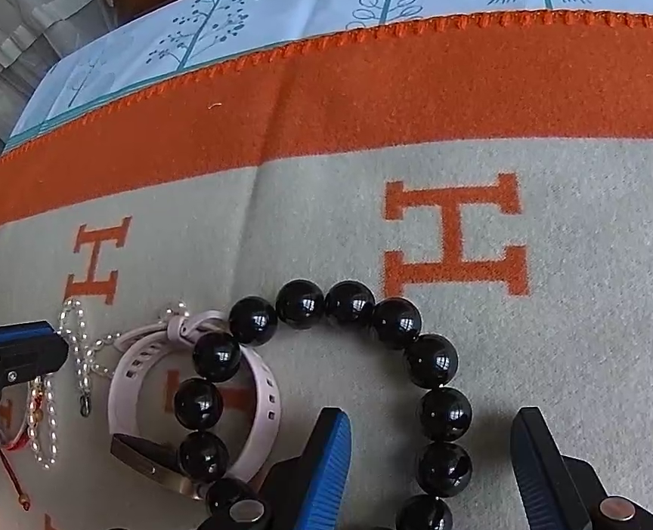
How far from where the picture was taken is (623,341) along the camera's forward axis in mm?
111

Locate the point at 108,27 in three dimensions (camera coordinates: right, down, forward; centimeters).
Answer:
(-63.7, -65.5, 106.5)

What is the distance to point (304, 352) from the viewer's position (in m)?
0.150

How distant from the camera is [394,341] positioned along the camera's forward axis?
13.3cm

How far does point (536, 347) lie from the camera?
0.121 meters

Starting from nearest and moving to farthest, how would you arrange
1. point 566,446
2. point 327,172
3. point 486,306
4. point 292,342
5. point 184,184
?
point 566,446 < point 486,306 < point 292,342 < point 327,172 < point 184,184

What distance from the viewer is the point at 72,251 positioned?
227 mm

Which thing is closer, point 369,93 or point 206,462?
point 206,462

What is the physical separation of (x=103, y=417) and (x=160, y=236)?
3.21 inches

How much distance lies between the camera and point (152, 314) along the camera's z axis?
18.3 centimetres

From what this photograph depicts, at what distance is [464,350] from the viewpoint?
0.425 feet

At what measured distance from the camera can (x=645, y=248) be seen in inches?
4.67

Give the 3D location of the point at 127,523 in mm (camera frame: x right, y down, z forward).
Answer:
(-86, 98, 152)

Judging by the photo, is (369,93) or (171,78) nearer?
(369,93)

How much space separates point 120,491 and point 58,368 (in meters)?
0.069

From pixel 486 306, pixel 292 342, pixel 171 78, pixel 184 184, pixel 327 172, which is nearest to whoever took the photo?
pixel 486 306

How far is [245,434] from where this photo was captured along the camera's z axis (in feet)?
0.477

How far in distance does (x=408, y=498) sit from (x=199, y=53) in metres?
0.262

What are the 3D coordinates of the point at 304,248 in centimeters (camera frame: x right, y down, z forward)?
(-0.8, -0.6, 16.5)

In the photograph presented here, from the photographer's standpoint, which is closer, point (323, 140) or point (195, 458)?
point (195, 458)

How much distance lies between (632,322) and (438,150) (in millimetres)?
90

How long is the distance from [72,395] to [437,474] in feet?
0.558

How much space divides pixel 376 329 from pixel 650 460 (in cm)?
9.0
